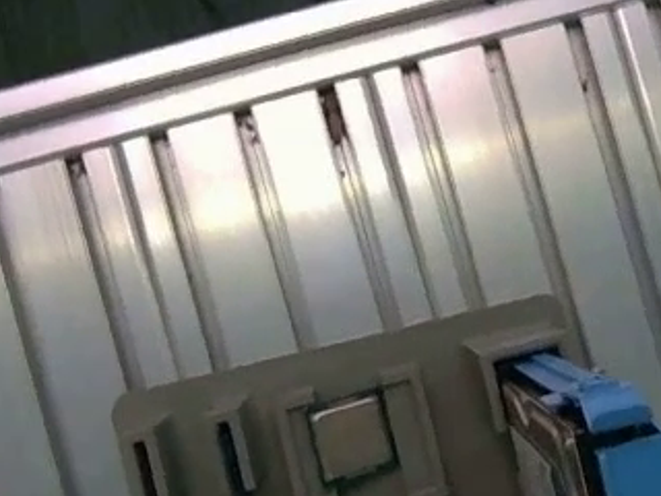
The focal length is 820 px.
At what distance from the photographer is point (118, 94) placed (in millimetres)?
389

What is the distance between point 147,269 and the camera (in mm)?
385

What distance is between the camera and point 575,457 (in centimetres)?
21.9

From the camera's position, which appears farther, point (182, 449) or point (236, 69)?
point (236, 69)

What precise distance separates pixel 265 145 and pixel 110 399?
5.34 inches

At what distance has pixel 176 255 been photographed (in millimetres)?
383

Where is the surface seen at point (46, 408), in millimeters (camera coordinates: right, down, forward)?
(-129, 73, 385)

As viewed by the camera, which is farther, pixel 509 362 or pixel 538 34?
pixel 538 34

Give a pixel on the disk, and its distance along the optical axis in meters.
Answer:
(616, 461), 0.212 meters

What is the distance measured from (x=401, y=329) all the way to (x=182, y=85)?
0.153 metres

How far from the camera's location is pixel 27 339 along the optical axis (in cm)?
38.8

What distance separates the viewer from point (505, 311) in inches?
14.41

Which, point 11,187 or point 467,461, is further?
point 11,187

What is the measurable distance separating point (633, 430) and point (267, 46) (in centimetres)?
24.6

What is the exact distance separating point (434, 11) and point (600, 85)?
0.085 m

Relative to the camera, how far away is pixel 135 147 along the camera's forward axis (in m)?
0.385

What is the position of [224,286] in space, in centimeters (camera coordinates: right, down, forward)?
(-4.8, 1.7, 38.1)

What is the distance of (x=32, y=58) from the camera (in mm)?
1259
